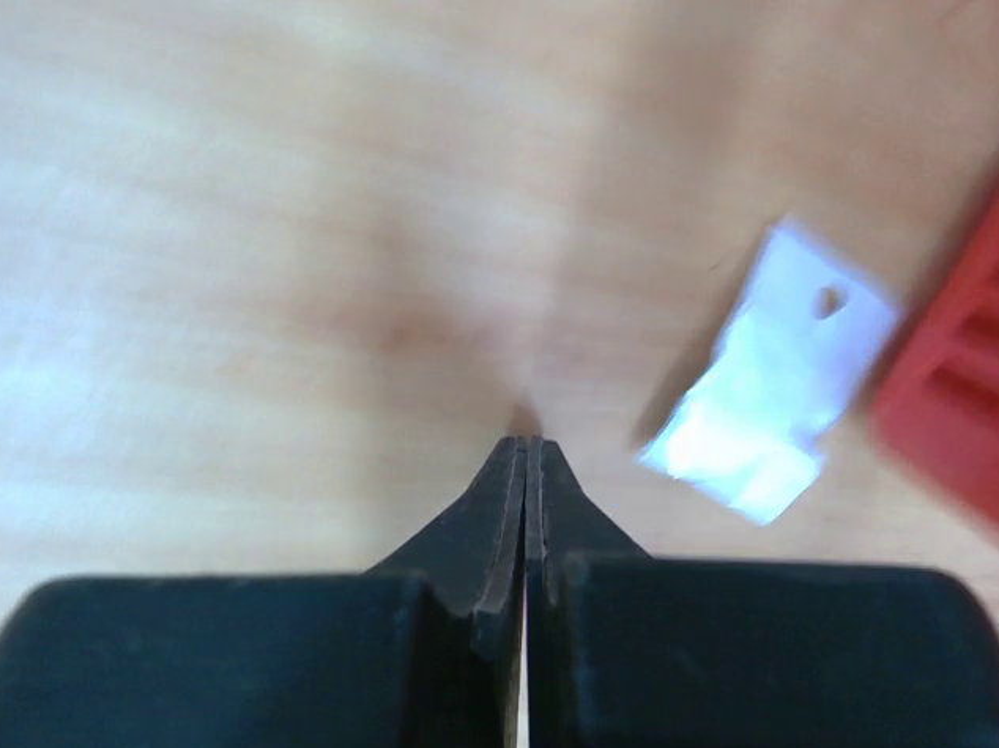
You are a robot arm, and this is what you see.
Q: What would a ruler say the small white scrap at (812, 322) is, lengthwise?
A: 6.7 cm
